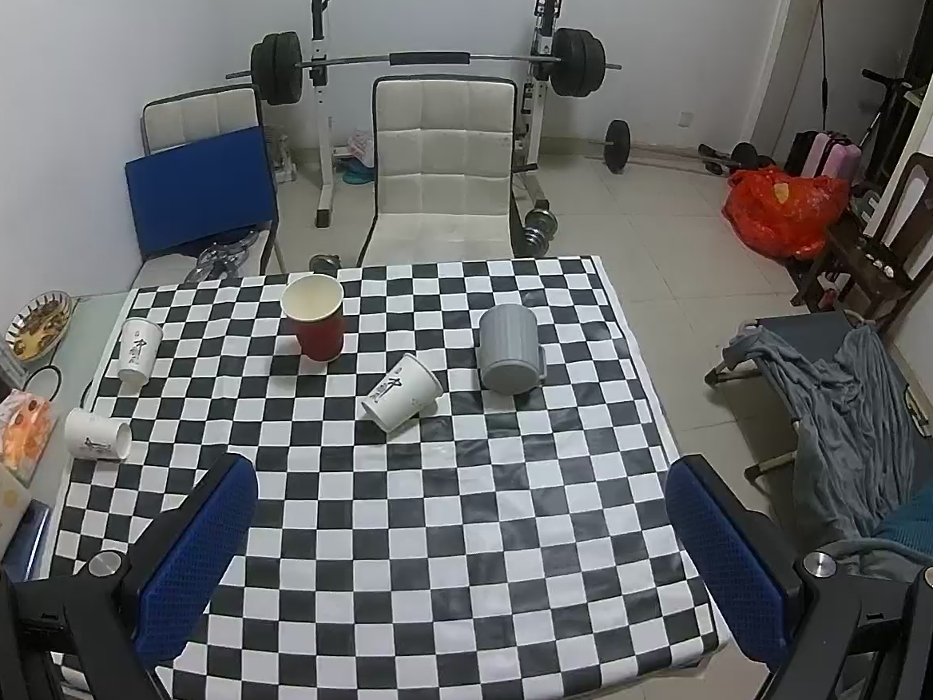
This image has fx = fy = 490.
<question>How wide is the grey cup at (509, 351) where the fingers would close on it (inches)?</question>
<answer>3.6 inches</answer>
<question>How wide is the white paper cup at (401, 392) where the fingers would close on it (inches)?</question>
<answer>2.6 inches</answer>
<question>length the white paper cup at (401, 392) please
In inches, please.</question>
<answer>3.9 inches</answer>
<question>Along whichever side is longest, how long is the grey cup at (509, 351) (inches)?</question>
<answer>5.2 inches</answer>
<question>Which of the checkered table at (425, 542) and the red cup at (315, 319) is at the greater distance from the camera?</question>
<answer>the red cup</answer>
